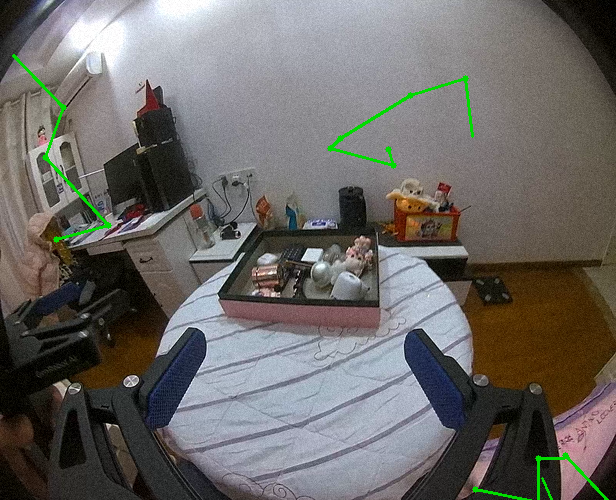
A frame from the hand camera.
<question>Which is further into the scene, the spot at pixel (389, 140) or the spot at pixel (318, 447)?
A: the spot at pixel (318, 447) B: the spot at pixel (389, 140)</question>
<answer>B</answer>
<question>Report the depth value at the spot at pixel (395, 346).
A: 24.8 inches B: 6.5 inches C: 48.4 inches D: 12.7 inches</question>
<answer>D</answer>
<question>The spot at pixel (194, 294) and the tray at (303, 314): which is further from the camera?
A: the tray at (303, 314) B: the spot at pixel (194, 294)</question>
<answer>B</answer>
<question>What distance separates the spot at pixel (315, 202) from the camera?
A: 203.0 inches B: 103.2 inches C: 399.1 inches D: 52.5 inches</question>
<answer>D</answer>
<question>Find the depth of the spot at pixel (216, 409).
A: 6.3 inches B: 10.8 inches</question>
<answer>B</answer>
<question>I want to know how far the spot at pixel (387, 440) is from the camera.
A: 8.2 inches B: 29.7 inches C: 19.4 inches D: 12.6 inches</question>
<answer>A</answer>
